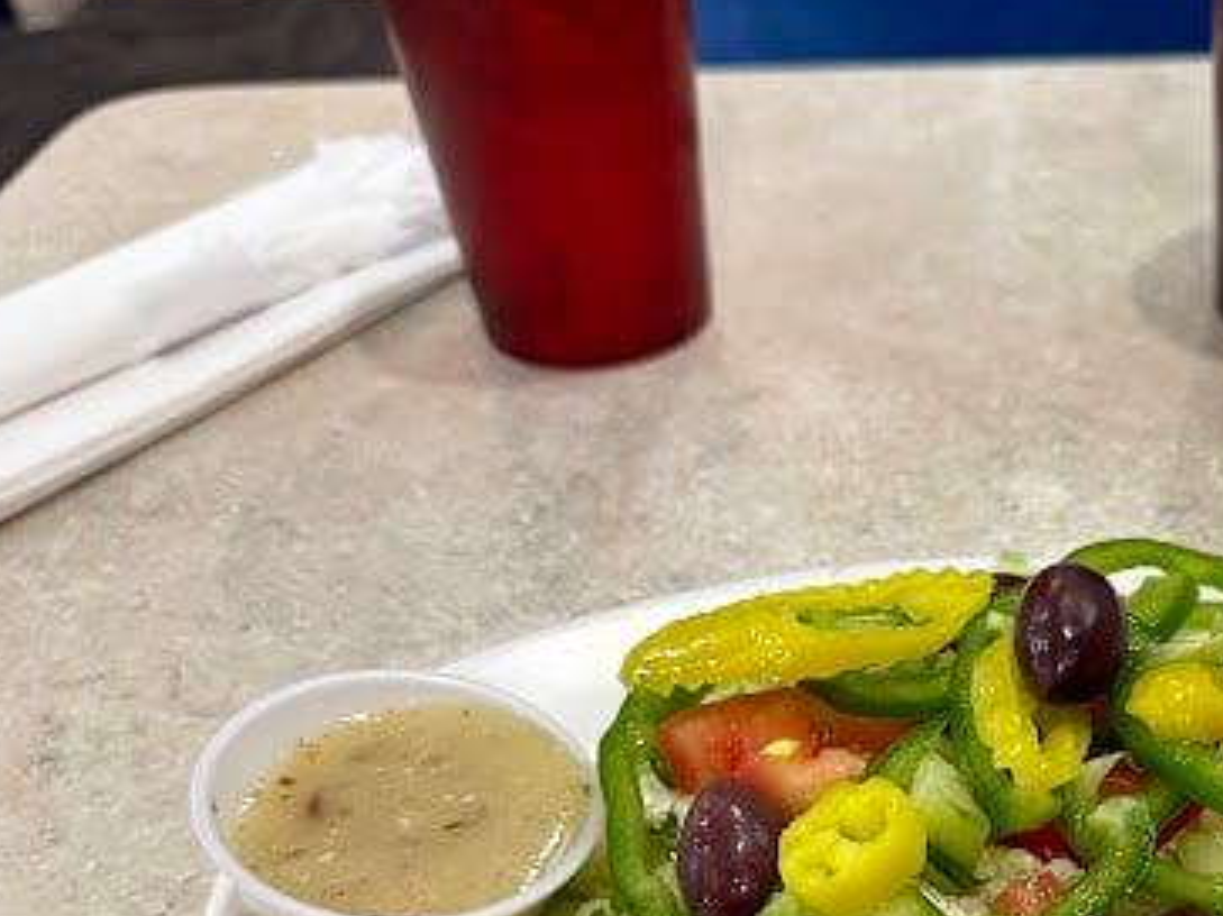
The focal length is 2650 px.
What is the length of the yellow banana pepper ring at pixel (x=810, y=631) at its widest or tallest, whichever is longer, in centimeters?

Along its longest axis, the yellow banana pepper ring at pixel (x=810, y=631) measures 6.6 cm.

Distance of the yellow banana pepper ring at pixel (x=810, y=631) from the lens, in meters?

Looking through the camera, the yellow banana pepper ring at pixel (x=810, y=631) is about 0.459 m away.

